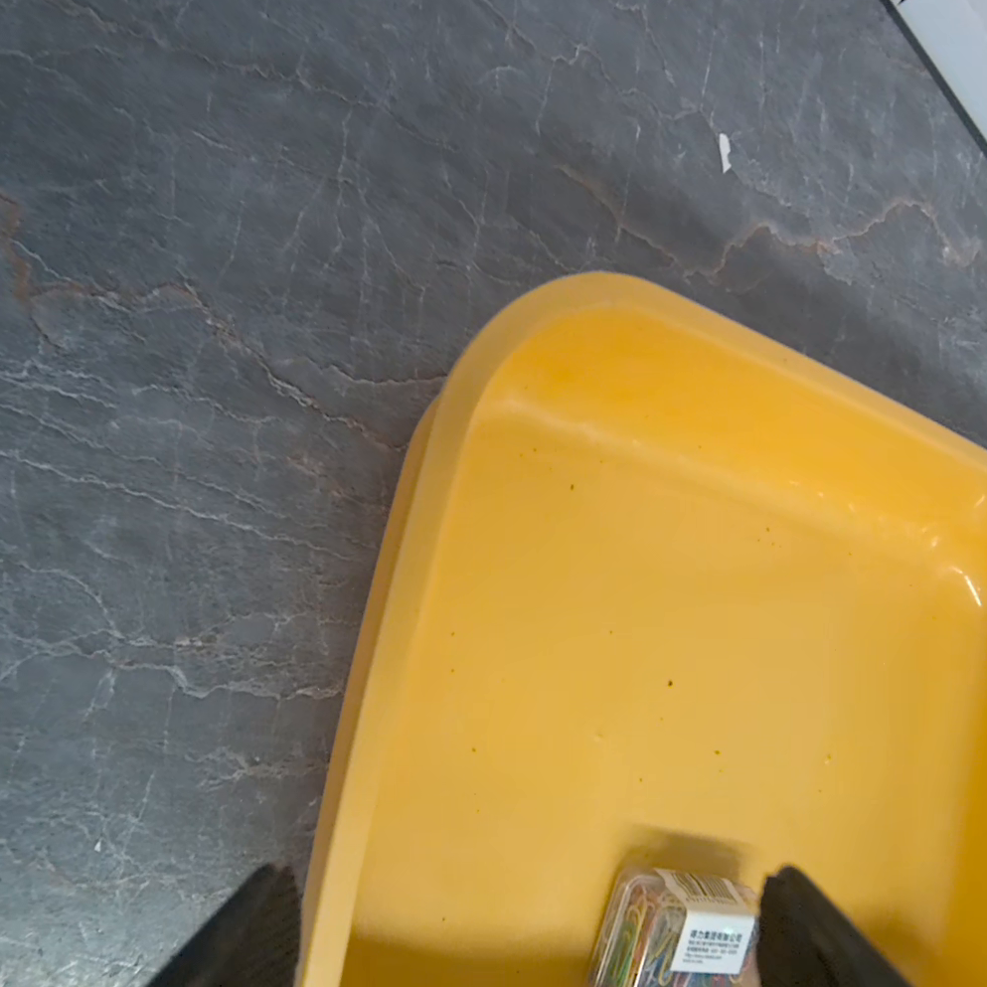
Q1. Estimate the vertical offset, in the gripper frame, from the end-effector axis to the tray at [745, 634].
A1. 8.1 centimeters down

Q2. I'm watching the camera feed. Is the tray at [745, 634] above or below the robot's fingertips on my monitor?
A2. above

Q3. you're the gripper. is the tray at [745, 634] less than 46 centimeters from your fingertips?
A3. yes

